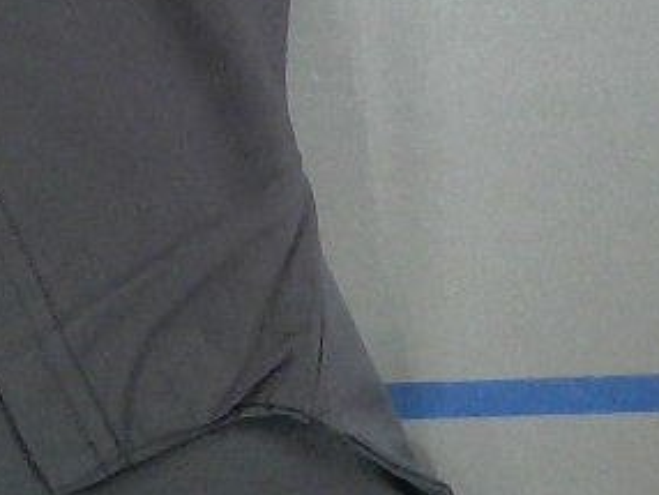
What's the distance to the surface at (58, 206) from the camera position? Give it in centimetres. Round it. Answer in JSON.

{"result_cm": 29}

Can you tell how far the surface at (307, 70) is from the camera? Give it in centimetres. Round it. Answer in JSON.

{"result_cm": 30}

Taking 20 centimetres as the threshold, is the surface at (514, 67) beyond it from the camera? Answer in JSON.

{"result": true}

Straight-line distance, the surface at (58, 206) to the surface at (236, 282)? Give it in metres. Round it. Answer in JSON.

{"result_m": 0.05}

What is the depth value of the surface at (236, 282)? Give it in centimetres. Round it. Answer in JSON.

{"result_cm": 29}

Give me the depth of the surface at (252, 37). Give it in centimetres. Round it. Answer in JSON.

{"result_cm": 29}

